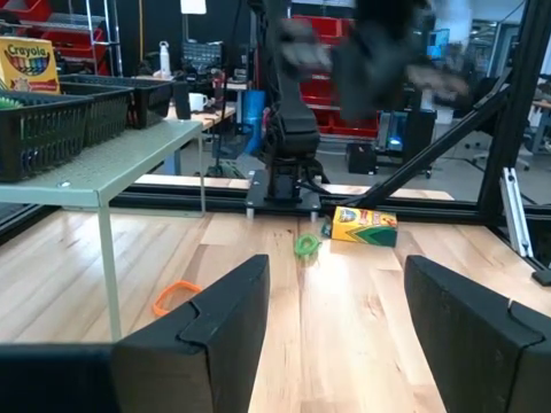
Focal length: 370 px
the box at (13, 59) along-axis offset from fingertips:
29 centimeters
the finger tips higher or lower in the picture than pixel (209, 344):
higher
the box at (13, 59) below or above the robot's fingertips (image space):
above
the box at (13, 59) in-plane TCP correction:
30 centimeters left, then 7 centimeters up
